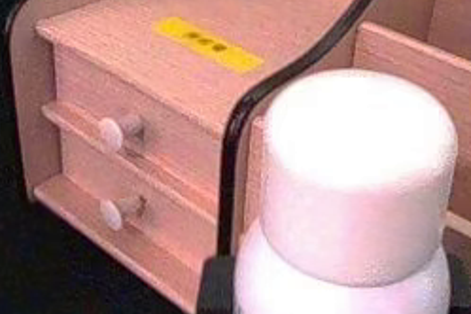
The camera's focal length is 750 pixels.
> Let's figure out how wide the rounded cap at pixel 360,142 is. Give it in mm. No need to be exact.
31
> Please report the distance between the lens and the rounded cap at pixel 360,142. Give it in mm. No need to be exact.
119
